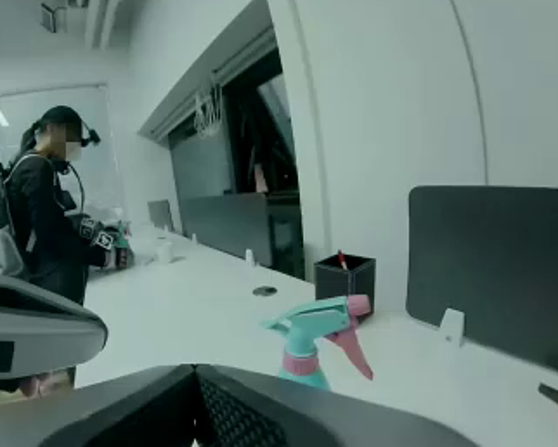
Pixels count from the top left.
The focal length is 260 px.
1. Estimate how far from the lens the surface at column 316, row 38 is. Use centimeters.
75.4 cm
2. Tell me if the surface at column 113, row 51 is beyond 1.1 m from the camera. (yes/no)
yes
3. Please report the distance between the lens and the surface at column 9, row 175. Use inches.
22.9 in
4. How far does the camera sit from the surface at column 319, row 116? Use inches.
32.7 in
